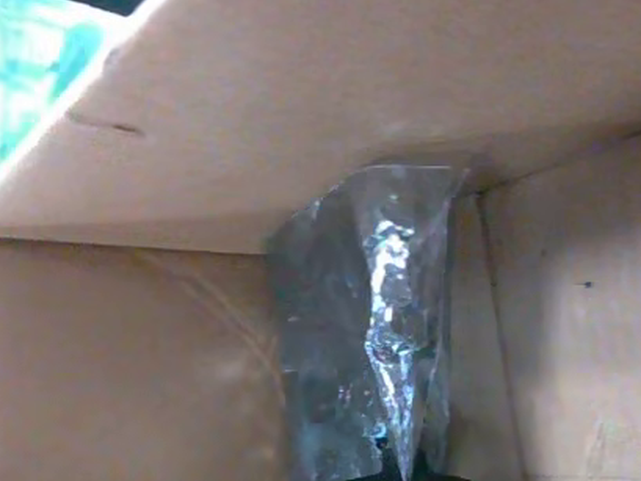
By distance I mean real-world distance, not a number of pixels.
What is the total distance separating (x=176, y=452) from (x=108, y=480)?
1.18 inches

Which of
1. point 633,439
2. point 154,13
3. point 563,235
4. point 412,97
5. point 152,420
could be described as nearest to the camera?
point 154,13

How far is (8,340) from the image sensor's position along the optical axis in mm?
239

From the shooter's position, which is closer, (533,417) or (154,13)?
(154,13)

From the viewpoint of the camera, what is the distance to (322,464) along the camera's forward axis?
0.907 feet

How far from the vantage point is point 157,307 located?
0.280 meters

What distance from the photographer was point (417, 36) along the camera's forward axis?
13.6 cm

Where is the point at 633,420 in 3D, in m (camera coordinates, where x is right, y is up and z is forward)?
(0.104, -0.060, 0.195)

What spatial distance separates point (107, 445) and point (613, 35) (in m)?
0.232

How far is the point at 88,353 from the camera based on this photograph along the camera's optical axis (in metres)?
0.257

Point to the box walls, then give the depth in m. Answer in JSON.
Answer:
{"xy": [401, 46], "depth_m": 0.139}

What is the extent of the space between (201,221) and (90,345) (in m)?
0.067

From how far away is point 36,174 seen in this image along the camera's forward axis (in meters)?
0.195

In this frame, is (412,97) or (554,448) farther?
(554,448)

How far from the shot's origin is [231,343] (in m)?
0.299

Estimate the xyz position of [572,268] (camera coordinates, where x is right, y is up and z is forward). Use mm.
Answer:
(92, -10, 216)

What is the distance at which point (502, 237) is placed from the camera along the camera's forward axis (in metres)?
0.241
